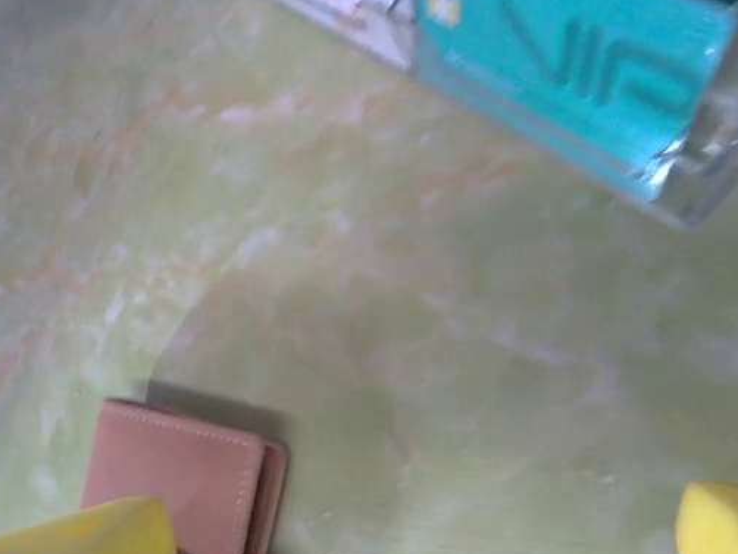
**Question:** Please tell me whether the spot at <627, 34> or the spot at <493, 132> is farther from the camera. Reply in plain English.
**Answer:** The spot at <493, 132>, it's more distant.

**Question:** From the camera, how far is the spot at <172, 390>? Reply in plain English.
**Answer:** About 9 inches from the camera.

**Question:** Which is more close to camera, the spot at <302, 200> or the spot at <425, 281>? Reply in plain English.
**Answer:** The spot at <425, 281> is closer.

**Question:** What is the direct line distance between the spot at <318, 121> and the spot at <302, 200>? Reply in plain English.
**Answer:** They're about 1 inch apart.

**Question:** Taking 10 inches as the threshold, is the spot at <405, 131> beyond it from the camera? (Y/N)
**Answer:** N

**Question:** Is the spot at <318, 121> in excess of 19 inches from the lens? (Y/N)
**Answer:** N

